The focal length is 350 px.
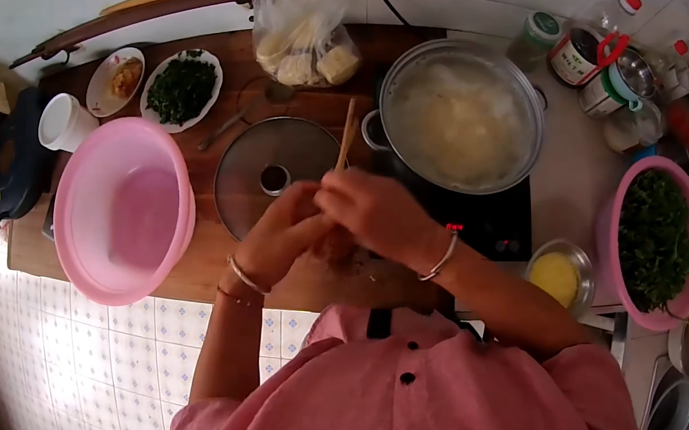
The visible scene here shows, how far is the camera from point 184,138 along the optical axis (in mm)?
682

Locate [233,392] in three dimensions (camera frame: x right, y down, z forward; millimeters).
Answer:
(-129, 202, 354)

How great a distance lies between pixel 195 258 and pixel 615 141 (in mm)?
921

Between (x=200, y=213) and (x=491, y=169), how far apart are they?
1.740 feet

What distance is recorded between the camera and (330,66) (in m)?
0.631

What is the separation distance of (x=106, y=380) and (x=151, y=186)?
4.869 ft

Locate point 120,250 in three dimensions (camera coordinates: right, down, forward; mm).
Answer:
(-475, 70, 636)

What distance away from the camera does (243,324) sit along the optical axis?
1.175 feet

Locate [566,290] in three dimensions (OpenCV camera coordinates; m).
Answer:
(0.433, 0.144, 0.580)

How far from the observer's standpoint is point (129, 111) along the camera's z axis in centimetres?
67.1

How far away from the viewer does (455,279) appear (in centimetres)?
34.4

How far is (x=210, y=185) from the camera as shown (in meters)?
0.652

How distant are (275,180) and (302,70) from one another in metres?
0.218

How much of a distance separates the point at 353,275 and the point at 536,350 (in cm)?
37.2

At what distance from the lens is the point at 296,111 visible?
673 mm

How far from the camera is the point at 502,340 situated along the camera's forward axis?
0.326 metres

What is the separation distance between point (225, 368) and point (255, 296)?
0.303ft

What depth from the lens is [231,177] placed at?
0.656m
